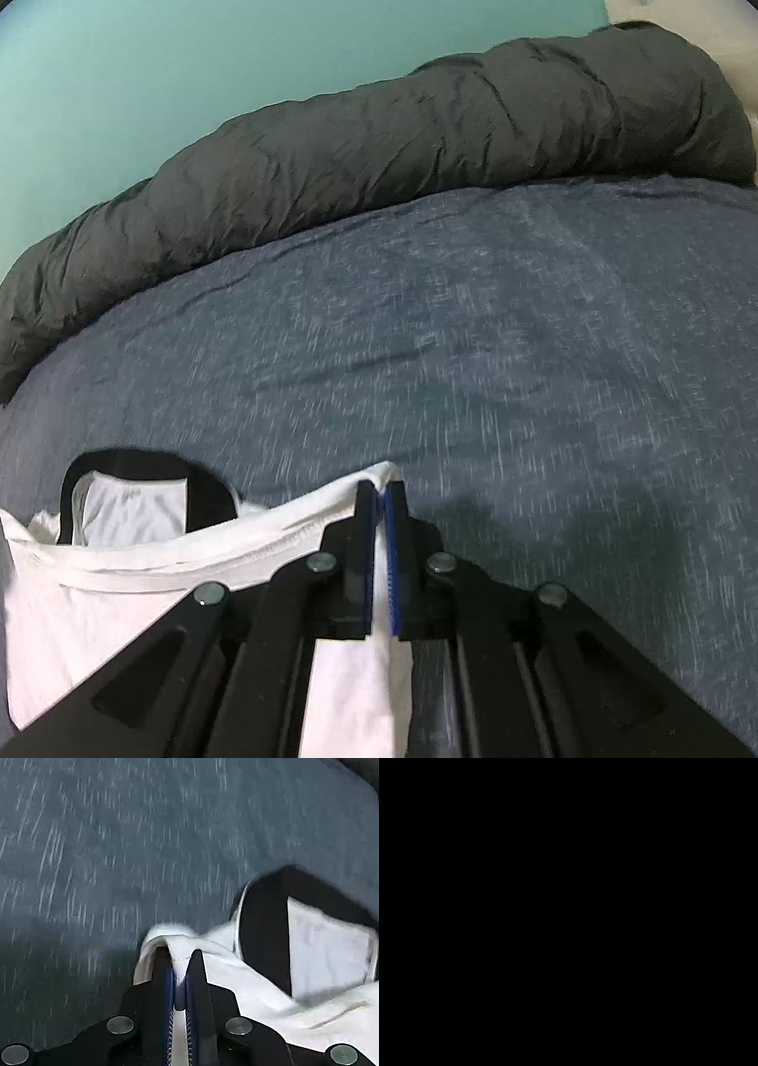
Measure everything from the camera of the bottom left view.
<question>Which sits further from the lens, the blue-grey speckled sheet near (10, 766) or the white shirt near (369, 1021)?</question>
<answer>The more distant is the white shirt.</answer>
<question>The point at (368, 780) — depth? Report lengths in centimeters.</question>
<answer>Approximately 64.5 cm.</answer>
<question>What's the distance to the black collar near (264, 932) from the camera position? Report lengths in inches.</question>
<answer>Roughly 10.4 in from the viewpoint.</answer>
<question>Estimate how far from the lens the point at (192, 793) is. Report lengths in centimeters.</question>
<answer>About 28.3 cm from the camera.</answer>
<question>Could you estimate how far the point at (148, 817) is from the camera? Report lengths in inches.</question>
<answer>The point at (148, 817) sits about 9.5 in away.</answer>
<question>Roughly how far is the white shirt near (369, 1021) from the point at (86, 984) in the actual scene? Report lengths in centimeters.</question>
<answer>Approximately 22.8 cm.</answer>
